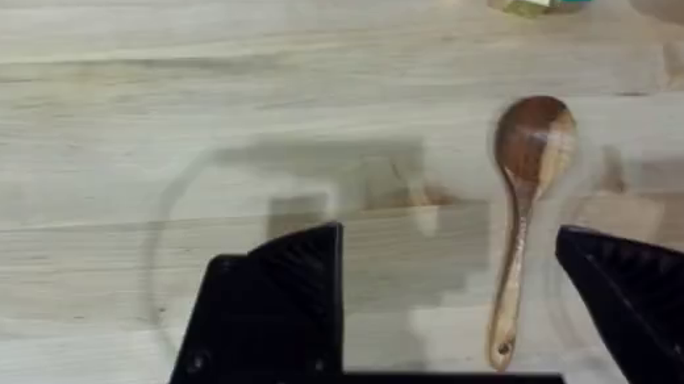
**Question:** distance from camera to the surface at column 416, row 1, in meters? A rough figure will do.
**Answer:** 0.43 meters.

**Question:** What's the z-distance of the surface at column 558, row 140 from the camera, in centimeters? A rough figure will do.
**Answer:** 43 centimeters from the camera.

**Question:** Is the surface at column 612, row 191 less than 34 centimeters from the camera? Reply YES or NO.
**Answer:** NO

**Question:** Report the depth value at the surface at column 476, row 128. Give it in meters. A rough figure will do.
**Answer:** I'd estimate 0.43 meters.

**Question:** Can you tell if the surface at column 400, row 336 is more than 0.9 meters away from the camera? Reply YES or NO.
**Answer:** NO

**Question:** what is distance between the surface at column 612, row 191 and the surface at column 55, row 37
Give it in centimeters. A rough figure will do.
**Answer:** Straight line: 51 centimeters.

